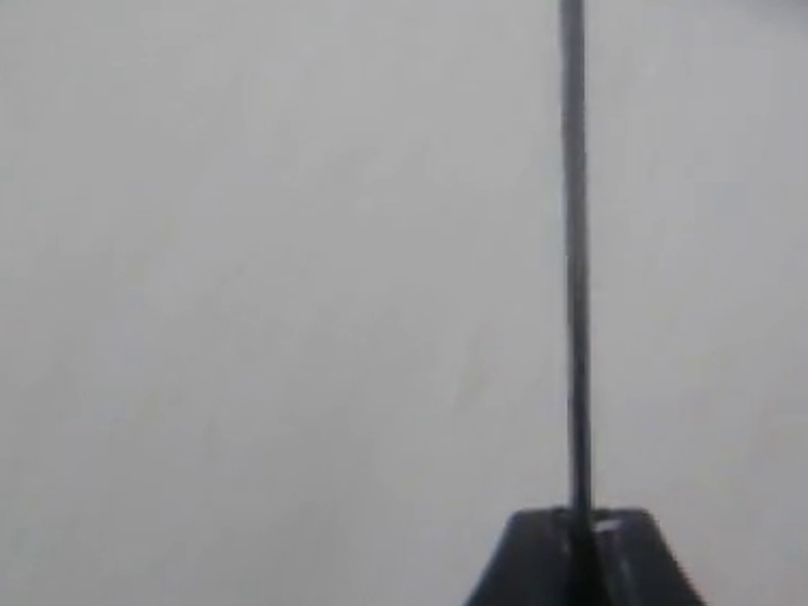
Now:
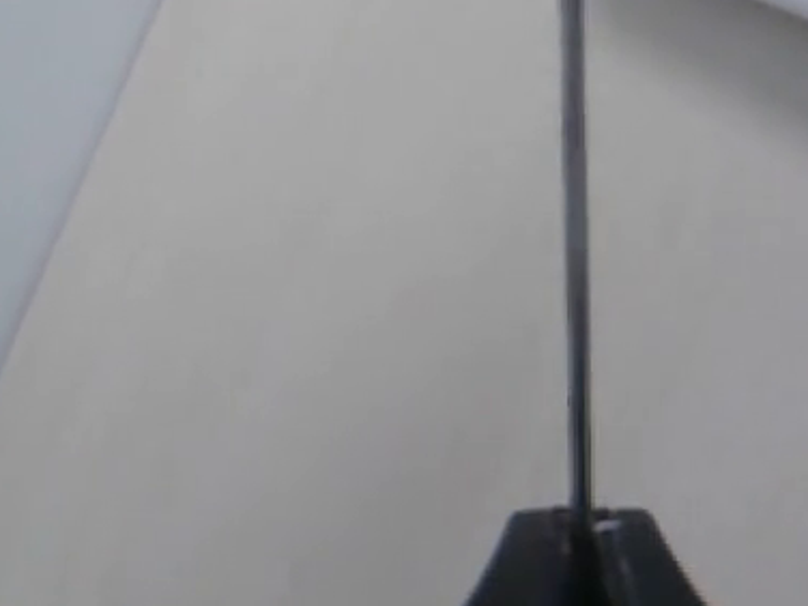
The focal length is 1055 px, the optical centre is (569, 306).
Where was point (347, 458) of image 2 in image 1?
[278, 329]
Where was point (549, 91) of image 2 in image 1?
out of view
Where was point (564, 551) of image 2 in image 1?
on the gripper
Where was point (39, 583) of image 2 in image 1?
out of view
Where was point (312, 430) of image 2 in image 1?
[240, 301]
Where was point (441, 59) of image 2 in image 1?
out of view
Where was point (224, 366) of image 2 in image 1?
[141, 236]
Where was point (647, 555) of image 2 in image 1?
on the gripper
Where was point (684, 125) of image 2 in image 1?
out of view
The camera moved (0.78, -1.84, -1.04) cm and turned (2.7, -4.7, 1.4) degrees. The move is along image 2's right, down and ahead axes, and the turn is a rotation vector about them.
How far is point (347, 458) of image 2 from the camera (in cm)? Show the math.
Match in image 1: (278, 329)
Lens distortion: small
Corrected for the turn = (278, 329) rotated by (-2.7, 4.7, -1.4) degrees = (370, 384)
Disparity in y = 384 − 458 = -74 px
Pixels from centre = 384 − 306 = 78 px
Depth = (focal length × move down − pixels from centre × move ahead) / disparity = (1055 × (-1.84) − 78 × (-1.04)) / (-74) = (-1941.2 − (-81.12)) / (-74) = -1860.08 / (-74) = 25.1 cm
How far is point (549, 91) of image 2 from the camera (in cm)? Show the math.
Match in image 1: out of view, so can't triangulate
Depth ≈ 23.8 cm
